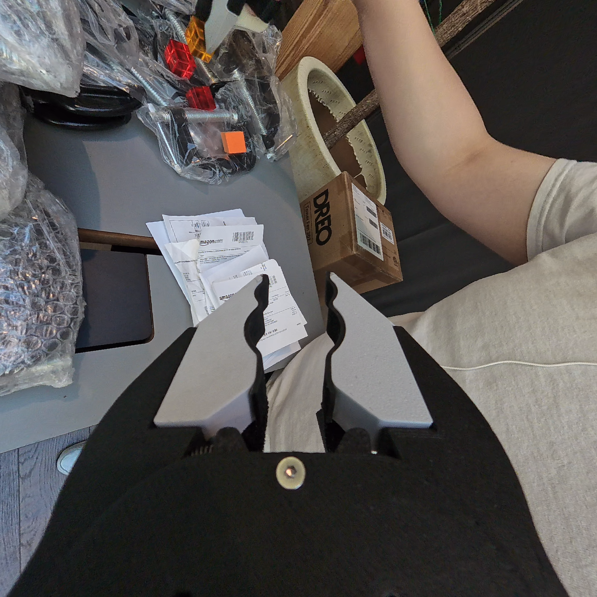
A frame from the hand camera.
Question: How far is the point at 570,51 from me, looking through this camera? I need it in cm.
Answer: About 125 cm

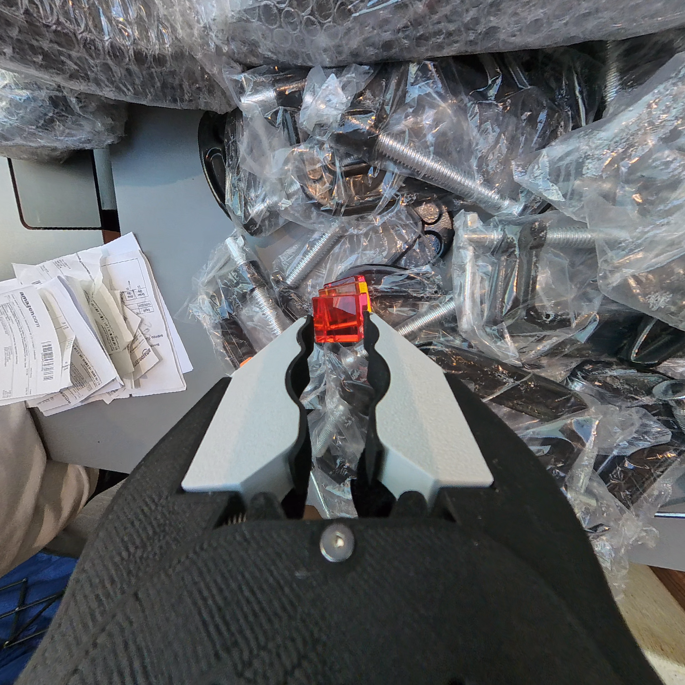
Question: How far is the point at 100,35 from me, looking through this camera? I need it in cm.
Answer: About 13 cm

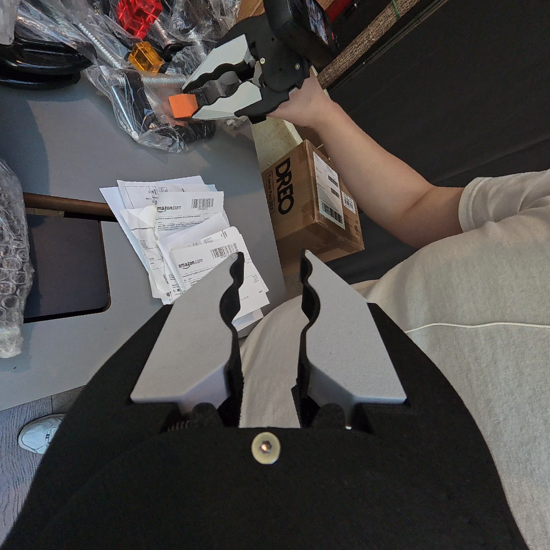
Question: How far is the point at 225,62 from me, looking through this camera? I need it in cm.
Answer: About 30 cm

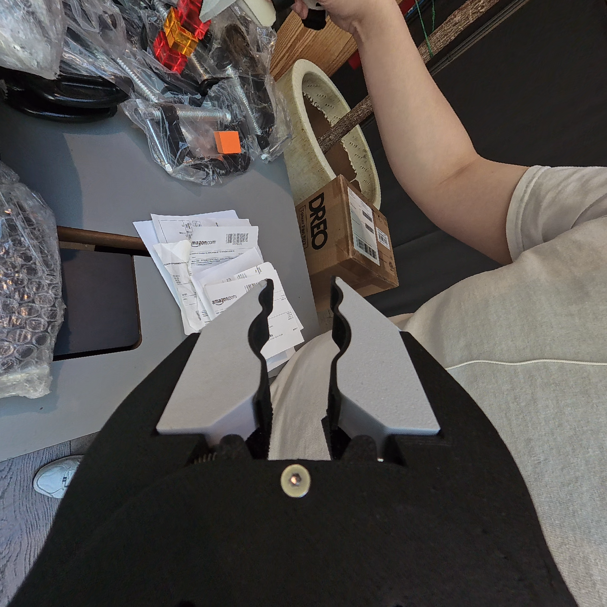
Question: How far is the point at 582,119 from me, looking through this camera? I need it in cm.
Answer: About 127 cm

